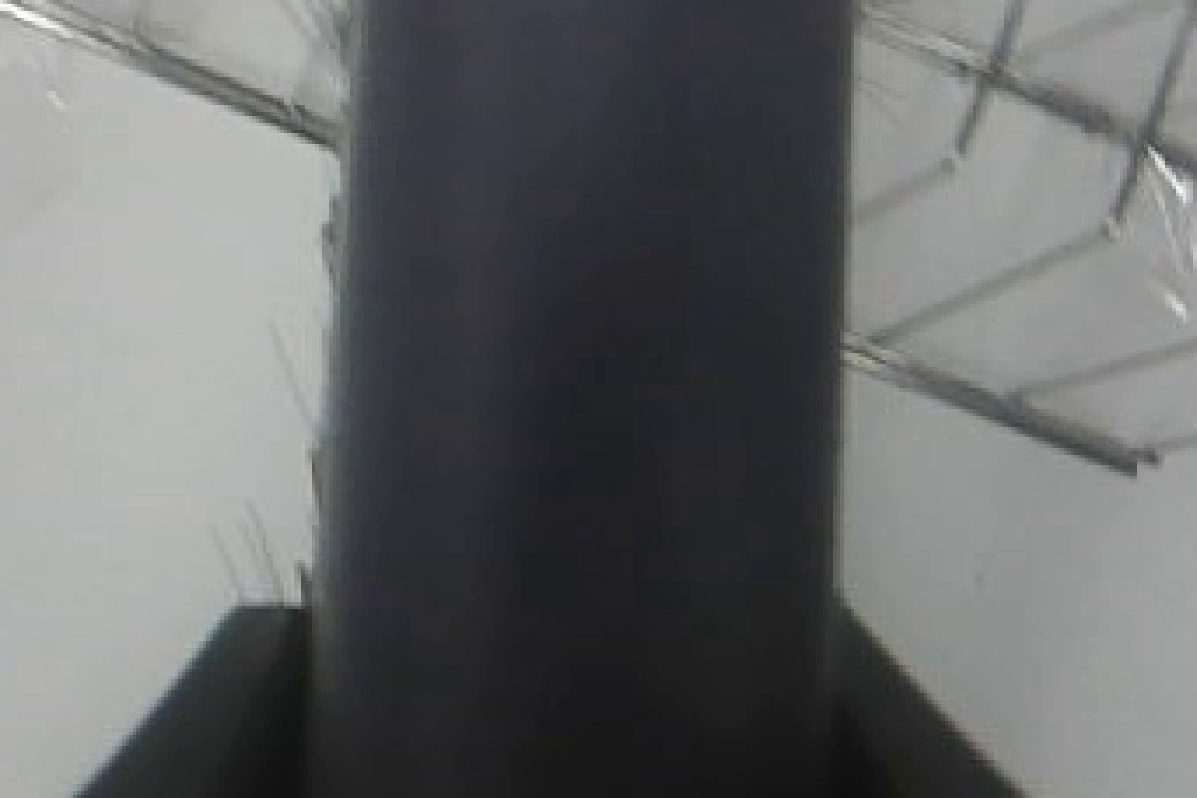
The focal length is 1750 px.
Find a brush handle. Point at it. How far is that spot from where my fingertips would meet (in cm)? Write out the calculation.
Where the fingertips would meet: pixel (525, 723), depth ~ 12.0 cm
Brush handle: pixel (596, 124), depth ~ 9.5 cm
Ahead = object depth - fingertip depth = 9.5 - 12.0 = -2.5 cm
Right of the fingertips ~ 0.4 cm
Down from the fingertips ~ -3.9 cm
Distance = sqrt(ahead**2 + right**2 + down**2) = sqrt((-2.5)**2 + 0.4**2 + (-3.9)**2) = 4.6 cm
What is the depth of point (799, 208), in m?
0.10
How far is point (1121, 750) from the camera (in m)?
0.41
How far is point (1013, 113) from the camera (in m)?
0.44
